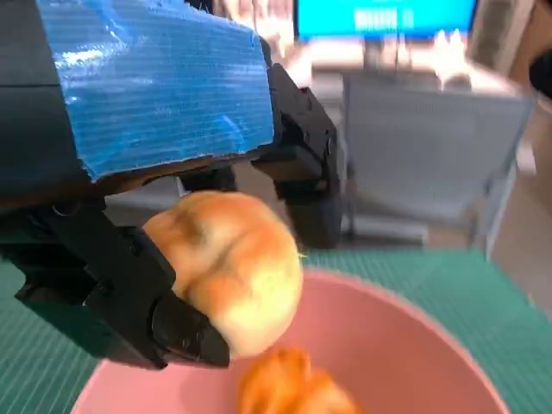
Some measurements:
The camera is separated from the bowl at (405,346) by 21.6 cm.
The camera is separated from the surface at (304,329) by 25.2 cm.
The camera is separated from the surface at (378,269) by 38.8 cm.
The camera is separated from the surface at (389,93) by 93.6 cm.
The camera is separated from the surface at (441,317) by 32.7 cm.
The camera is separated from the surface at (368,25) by 119.1 cm.
